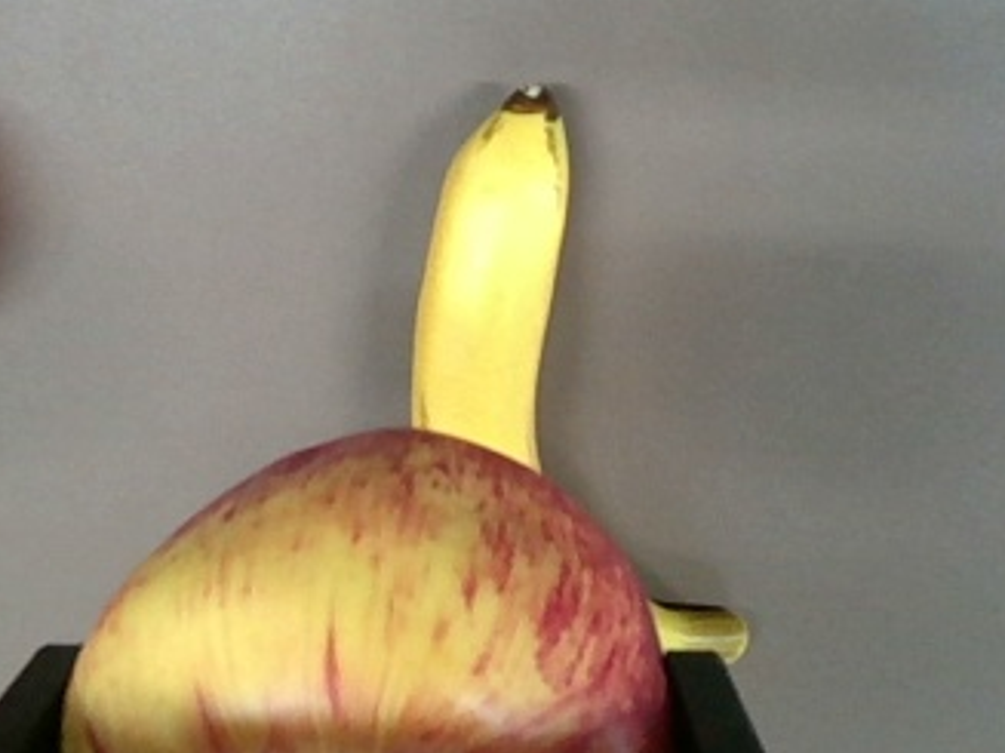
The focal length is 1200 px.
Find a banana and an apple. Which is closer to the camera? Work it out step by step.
Banana: at (508, 182), depth ≈ 32.1 cm
Apple: at (364, 720), depth ≈ 11.4 cm
Compare the depths: 11.4 < 32.1
Closer to the camera: apple
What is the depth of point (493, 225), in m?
0.323
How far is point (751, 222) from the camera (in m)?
0.357
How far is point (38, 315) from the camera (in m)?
0.373
